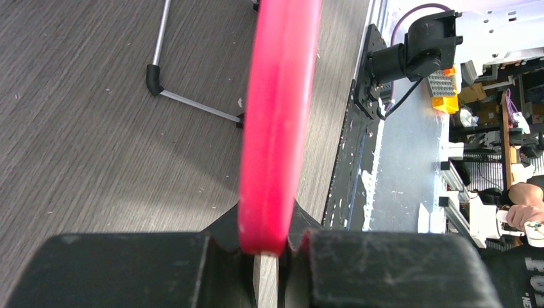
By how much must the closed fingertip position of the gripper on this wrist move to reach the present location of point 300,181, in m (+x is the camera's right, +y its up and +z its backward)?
(0.041, -0.016, -0.221)

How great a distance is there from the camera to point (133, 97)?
0.748 ft

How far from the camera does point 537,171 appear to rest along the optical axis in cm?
273.9

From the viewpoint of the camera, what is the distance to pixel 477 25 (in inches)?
15.88

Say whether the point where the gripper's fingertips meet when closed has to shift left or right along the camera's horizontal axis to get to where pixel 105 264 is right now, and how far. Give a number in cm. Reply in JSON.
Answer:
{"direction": "left", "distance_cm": 1.7}

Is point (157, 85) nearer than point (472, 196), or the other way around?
point (157, 85)

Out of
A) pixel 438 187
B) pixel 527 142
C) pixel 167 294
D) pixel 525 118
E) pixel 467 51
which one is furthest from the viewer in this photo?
pixel 525 118

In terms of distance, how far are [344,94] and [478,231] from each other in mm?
865

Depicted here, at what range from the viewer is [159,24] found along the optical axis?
0.815 ft

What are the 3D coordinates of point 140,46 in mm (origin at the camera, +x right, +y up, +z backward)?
(-112, 93, -235)

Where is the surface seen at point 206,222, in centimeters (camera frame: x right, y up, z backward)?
(-6.3, -6.4, -26.6)

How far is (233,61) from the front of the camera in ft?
1.004

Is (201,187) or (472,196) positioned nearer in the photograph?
(201,187)

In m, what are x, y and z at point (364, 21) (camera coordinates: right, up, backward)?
(0.187, 0.270, -0.554)

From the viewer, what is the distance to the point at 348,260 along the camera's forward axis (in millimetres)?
32

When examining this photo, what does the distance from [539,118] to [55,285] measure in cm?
411.2

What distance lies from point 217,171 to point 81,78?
0.136 metres

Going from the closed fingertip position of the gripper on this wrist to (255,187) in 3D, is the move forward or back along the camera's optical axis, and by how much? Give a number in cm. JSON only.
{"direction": "back", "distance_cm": 9.2}

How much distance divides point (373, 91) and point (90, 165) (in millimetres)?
475

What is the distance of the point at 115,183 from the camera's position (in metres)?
0.213

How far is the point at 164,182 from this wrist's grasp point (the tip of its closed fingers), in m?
0.129

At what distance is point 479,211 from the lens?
3.204 ft

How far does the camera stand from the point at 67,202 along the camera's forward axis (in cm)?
19.1

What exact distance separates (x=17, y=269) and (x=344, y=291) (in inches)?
8.83

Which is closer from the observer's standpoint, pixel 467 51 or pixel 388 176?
pixel 467 51

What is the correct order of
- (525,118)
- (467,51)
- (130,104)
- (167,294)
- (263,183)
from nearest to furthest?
1. (167,294)
2. (263,183)
3. (130,104)
4. (467,51)
5. (525,118)

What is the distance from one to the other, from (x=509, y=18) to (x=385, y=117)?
0.768 ft
